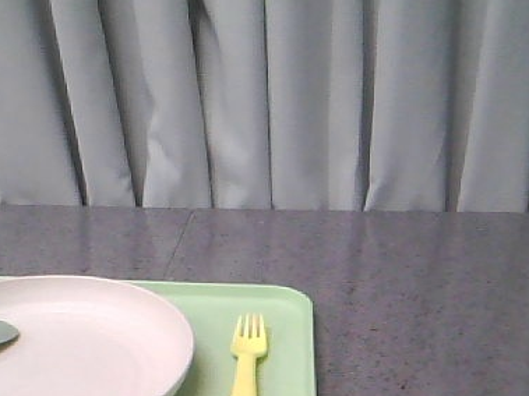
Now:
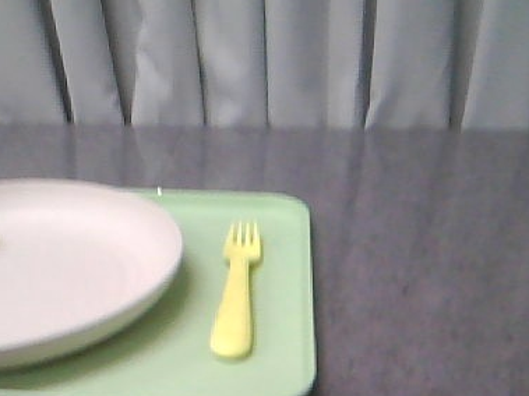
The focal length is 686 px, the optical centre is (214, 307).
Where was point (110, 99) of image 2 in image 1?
[123, 184]
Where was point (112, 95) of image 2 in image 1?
[125, 180]
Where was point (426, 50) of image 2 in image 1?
[422, 139]
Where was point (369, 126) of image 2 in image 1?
[369, 208]
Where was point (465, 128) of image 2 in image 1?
[460, 211]
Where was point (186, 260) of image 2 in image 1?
[196, 353]
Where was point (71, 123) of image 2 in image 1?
[86, 206]
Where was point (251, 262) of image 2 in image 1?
[258, 357]
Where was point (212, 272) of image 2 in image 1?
[221, 366]
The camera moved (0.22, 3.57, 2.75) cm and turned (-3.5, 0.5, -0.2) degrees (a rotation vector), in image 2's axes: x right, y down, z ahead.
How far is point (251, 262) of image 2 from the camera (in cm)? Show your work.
Match in image 1: (258, 357)
Lens distortion: small
Corrected for the turn = (258, 357) rotated by (3.5, -0.5, 0.2) degrees = (252, 315)
Shift in y = 315 - 262 = 53 px
Pixels from centre = 315 - 307 = 8 px
Depth = (focal length · move down - pixels from centre · move ahead) / shift = (686 · 3.57 - 8 · 2.75) / 53 = (2449.02 - 22) / 53 = 2427.02 / 53 = 45.8 cm
